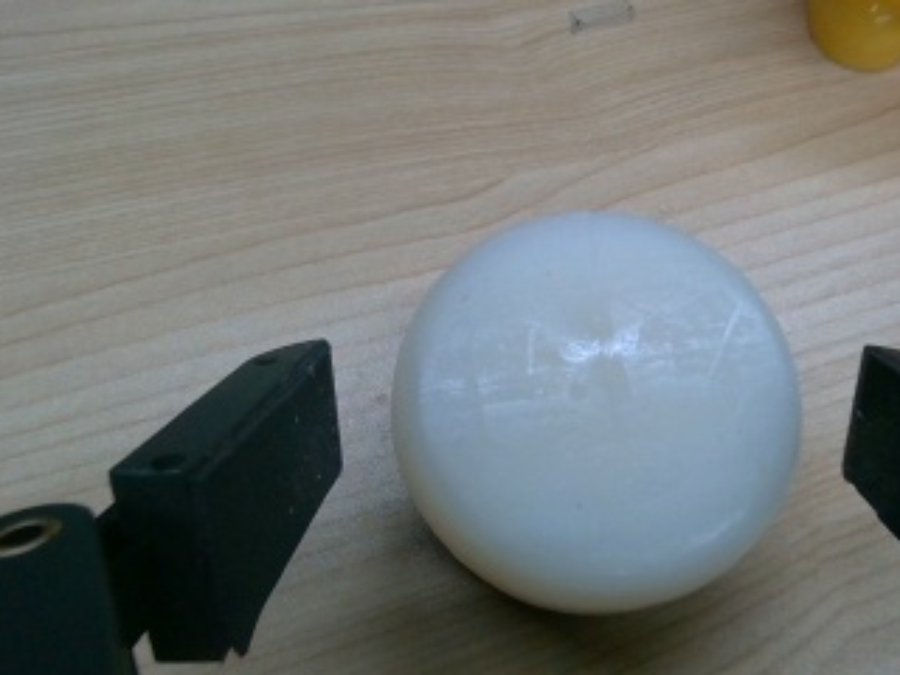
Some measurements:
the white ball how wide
6.2 cm
